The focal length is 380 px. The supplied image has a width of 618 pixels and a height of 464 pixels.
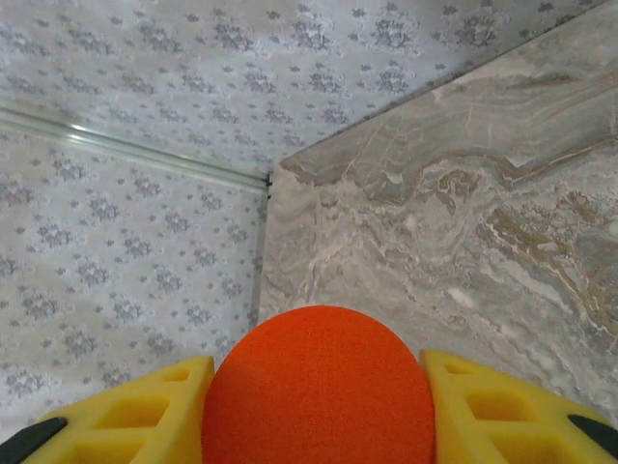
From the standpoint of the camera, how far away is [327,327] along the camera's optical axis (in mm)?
80

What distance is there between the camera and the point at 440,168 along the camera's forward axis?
438 millimetres

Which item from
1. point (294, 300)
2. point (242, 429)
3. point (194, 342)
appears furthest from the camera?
point (194, 342)

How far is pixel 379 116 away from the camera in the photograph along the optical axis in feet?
1.770

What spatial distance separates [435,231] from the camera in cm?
42.9

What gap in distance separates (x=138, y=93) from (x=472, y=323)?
533 millimetres

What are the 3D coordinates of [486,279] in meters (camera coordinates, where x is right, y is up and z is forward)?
(0.174, -0.047, 0.371)

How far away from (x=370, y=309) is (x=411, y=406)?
43.7 cm

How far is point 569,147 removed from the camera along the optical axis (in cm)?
32.8

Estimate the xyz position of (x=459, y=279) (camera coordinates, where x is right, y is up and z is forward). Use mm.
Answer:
(156, -50, 395)

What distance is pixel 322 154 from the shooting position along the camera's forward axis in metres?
0.646

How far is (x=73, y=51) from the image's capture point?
0.460 meters

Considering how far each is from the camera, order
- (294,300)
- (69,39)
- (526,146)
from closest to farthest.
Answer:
(526,146) < (69,39) < (294,300)

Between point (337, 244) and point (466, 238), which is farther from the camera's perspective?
point (337, 244)

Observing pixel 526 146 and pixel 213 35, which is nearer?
pixel 526 146

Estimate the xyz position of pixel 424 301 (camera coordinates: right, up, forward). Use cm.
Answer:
(12.9, -7.8, 42.5)

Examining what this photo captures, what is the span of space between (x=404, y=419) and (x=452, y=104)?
0.444 meters

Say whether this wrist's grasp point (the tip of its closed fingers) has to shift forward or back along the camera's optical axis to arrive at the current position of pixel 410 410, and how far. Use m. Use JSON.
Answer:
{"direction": "back", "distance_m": 0.029}

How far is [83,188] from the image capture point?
2.154 ft

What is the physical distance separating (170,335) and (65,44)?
496 millimetres

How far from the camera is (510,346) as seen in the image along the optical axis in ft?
1.117

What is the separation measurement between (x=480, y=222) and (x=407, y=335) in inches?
6.00

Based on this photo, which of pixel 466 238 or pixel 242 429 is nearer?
pixel 242 429

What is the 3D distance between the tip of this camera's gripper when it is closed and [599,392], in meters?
0.301

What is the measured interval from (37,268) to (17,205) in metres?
0.105

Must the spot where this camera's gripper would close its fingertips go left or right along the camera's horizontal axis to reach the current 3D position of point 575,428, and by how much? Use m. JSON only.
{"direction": "right", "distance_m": 0.040}

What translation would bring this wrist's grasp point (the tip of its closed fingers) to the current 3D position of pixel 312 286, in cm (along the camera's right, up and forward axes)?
(0.2, -5.1, 51.4)
